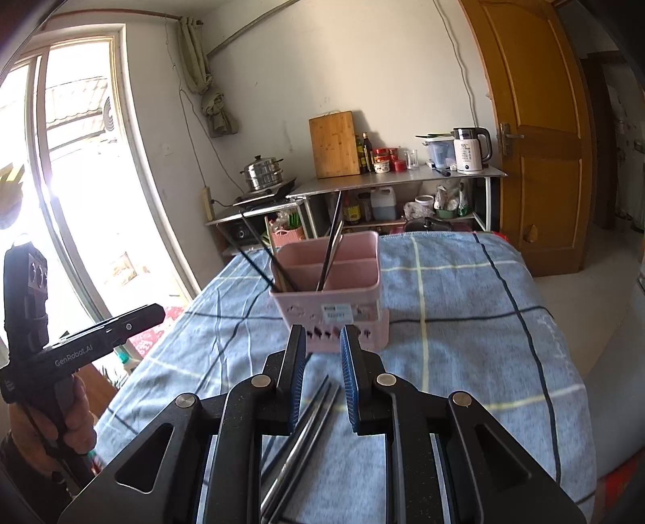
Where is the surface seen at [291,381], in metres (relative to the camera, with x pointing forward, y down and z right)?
(0.081, 0.039, -0.010)

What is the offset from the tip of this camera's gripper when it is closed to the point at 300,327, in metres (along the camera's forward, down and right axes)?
(-0.014, -0.010, -0.011)

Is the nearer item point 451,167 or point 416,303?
point 416,303

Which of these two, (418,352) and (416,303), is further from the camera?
(416,303)

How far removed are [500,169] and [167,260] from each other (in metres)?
2.138

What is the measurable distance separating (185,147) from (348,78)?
3.887ft

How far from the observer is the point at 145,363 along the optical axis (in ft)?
1.343

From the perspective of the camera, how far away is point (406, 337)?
1.113 feet

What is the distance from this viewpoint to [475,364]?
0.843 ft

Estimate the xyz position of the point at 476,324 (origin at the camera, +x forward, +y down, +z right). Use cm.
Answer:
(31.3, 8.1, 23.3)

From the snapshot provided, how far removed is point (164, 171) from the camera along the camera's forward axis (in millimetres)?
1235

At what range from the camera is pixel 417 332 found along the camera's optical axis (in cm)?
34.1

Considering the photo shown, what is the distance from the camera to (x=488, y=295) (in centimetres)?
35.2

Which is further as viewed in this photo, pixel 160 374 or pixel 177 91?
pixel 177 91

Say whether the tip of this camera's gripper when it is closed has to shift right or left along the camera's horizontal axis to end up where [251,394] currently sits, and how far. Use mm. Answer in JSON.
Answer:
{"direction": "left", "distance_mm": 23}

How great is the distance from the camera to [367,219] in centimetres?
164.4

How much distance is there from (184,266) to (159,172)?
645mm

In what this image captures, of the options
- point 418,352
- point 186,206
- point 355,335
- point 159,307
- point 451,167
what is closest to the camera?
point 355,335

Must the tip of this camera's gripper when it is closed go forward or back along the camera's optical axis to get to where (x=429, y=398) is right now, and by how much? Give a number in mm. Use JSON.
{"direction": "back", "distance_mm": 59}

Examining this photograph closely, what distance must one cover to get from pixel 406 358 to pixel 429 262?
254mm

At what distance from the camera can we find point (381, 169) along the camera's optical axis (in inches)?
55.21

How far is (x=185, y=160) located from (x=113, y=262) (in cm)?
303.3

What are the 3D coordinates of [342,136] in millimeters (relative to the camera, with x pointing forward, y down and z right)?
(1459, -880, 141)

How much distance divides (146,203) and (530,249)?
2418 millimetres

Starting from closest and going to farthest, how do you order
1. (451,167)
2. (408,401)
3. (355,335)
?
(408,401) → (355,335) → (451,167)

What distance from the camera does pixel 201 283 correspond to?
61.87 inches

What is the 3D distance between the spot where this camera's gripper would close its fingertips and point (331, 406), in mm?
197
